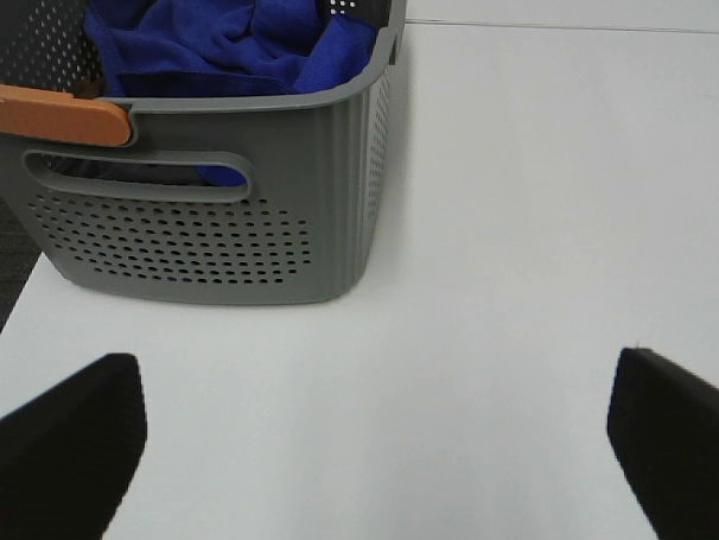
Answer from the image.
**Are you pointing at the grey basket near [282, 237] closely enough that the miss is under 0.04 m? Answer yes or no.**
No

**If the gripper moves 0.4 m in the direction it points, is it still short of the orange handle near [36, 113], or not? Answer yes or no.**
No

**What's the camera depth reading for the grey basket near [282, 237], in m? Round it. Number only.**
0.36

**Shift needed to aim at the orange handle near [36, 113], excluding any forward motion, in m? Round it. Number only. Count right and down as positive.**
[-0.16, -0.03]

